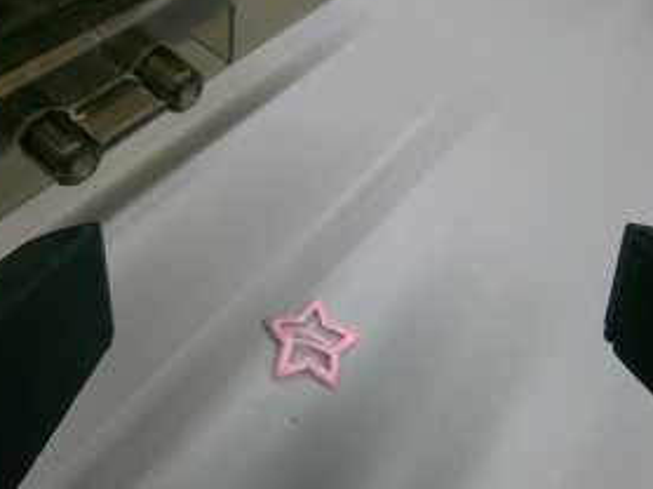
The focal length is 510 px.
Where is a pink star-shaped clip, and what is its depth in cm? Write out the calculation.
Location: (311, 344)
Edges: (271, 334), (349, 349)
Size in the image = √((349 - 271)² + (349 - 334)²) = 79 px
True size ≈ 2.5 cm
Depth = focal length × true size / size in the image = 510 × 2.5 / 79 = 16.1 cm
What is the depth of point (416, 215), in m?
0.191
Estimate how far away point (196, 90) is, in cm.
10.1
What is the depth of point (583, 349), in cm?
16.8
